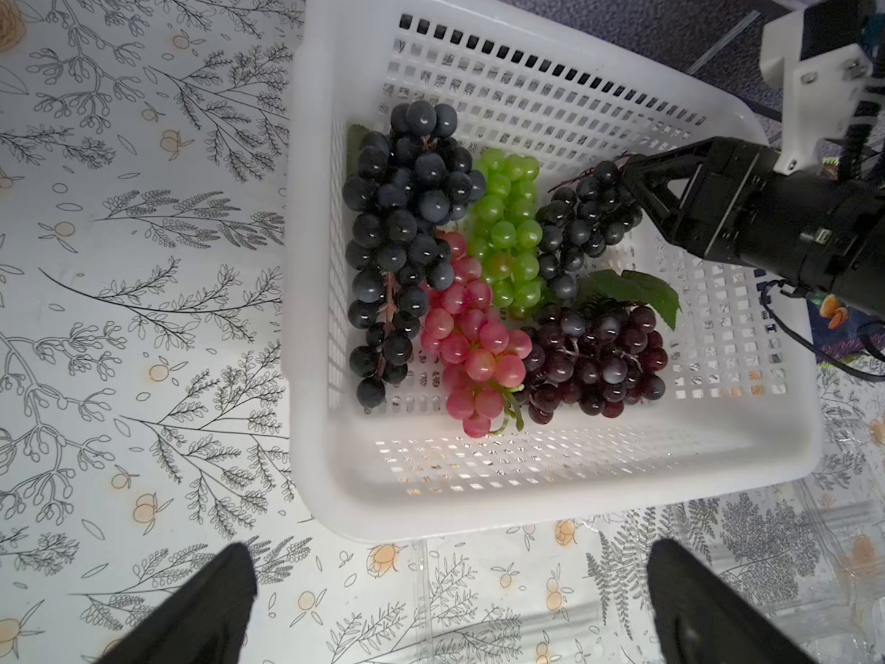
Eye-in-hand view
Operator: So is the white basket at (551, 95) left of the fingers, or right of them?
Robot: Right.
Operator: How far is the white basket from the tool's pointing line, up or down, in the wrist camera image? Measure in millimeters.
Robot: Up: 91 mm.
Operator: What is the projected distance from the fingertips to the white basket along the approach direction? Measure in millimeters.
Robot: 261 mm.
